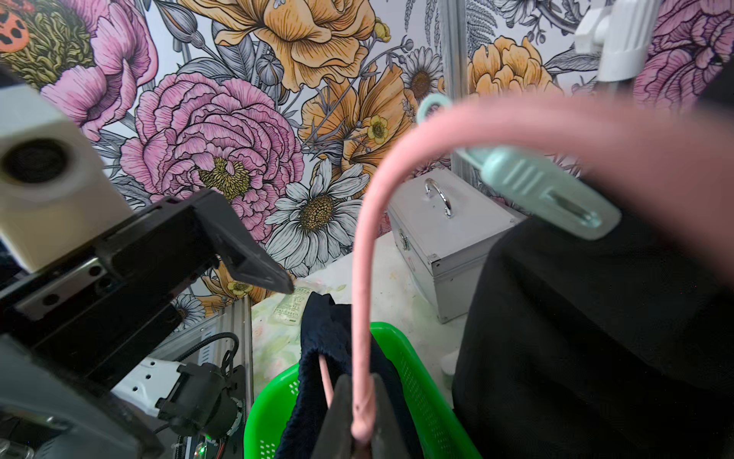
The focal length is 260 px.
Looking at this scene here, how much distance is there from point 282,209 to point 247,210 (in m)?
0.082

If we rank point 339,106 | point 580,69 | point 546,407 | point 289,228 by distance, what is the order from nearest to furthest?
point 546,407 → point 580,69 → point 339,106 → point 289,228

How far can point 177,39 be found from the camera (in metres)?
0.441

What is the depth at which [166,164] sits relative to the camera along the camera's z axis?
0.521 metres

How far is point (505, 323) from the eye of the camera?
127 millimetres

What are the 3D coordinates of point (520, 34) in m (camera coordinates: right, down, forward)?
(0.299, -0.356, 0.479)

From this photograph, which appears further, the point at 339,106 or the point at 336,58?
the point at 339,106

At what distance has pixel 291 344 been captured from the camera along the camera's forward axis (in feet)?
1.859

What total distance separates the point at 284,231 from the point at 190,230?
1.700 ft

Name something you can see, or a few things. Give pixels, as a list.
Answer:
- pink hanger (361, 279)

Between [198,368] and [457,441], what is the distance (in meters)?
0.390

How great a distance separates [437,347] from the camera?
1.530 ft

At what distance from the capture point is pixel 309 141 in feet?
1.962

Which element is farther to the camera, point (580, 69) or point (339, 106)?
point (339, 106)

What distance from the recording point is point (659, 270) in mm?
96

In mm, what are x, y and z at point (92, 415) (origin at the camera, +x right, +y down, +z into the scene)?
(-106, 65, 101)

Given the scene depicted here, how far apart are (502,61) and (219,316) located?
2.922ft

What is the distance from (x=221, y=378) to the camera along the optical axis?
43.4cm
